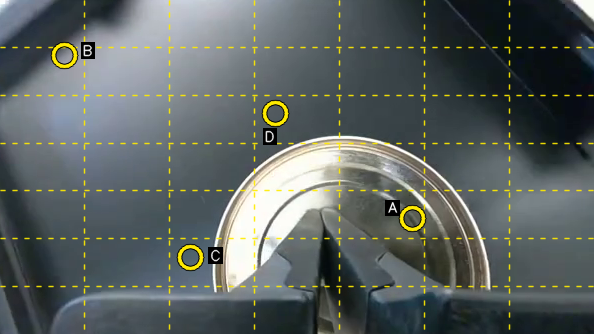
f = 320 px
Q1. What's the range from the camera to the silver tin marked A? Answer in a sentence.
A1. The distance between the camera and the silver tin marked A comes out to 0.118 metres.

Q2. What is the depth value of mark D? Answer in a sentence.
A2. The range from the camera to mark D is 0.142 metres.

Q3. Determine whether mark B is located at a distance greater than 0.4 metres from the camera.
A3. nope

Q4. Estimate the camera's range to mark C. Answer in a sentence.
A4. The z-distance from the camera to mark C is 0.148 metres.

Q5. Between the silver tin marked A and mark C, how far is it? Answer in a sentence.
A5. The segment joining mark C and the silver tin marked A has a length of 0.098 metres.

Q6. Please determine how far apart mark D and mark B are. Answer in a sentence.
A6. From mark D to mark B it is 0.126 metres.

